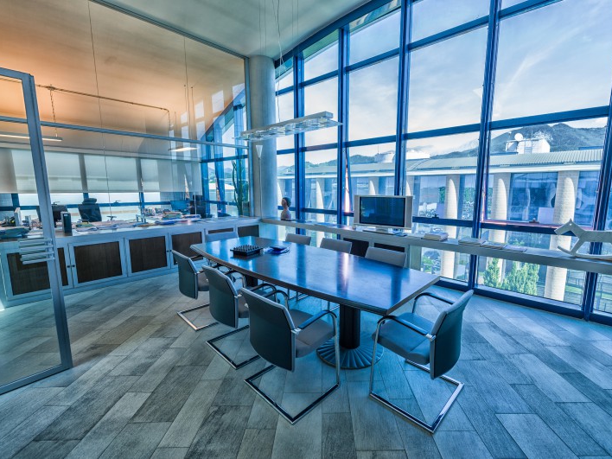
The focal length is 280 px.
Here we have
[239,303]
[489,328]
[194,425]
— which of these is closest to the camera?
[194,425]

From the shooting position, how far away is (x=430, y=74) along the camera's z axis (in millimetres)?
4036

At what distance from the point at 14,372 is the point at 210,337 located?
60.6 inches

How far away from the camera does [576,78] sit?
3.01 m

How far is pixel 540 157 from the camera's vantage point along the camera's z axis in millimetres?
3310

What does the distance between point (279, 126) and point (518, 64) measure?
3.03m

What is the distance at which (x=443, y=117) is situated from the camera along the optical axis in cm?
394

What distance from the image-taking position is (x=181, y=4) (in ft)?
14.1

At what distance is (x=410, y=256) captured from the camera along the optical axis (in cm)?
398

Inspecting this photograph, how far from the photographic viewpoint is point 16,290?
2.76m

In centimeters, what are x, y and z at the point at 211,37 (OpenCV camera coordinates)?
(-178, -361, 525)

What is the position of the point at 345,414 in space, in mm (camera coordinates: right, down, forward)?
(274, 1283, 1913)

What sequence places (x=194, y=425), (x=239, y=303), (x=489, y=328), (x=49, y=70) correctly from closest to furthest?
(x=194, y=425)
(x=239, y=303)
(x=489, y=328)
(x=49, y=70)

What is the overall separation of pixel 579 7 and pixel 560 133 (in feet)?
4.34

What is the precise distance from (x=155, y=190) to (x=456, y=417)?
5.29 metres

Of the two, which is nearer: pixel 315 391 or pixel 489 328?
pixel 315 391

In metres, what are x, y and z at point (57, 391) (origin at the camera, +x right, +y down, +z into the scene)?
(-1.93, 1.26, 2.20)

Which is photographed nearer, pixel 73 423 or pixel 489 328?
pixel 73 423

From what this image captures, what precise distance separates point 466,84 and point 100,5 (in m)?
5.43

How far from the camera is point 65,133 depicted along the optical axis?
13.7 feet

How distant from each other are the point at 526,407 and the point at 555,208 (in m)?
2.49

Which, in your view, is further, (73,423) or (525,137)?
(525,137)

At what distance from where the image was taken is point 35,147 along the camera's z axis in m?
2.27
